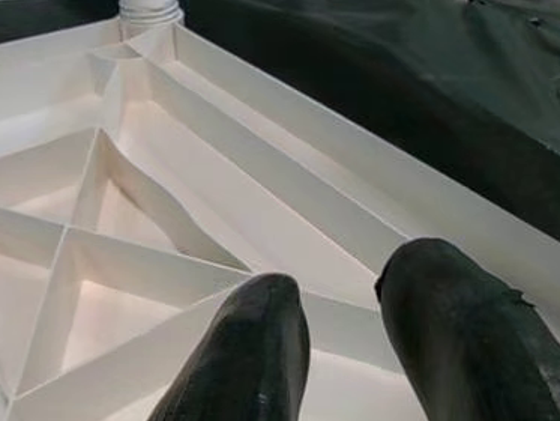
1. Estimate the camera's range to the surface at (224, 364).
Around 7.1 cm.
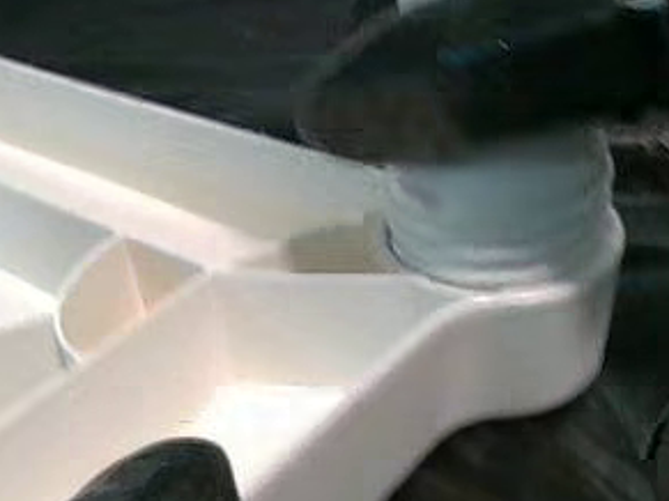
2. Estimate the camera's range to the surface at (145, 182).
Around 25.1 cm.
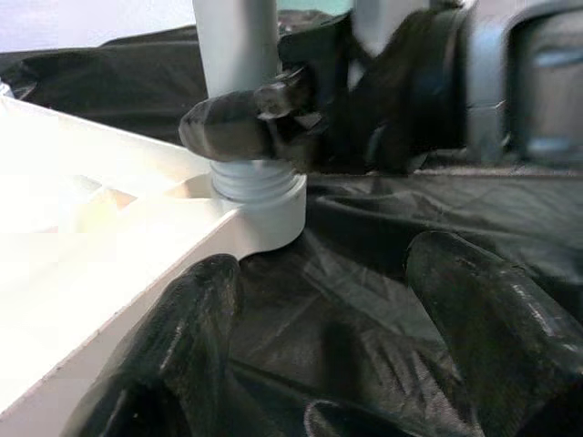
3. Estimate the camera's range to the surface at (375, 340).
Around 14.4 cm.
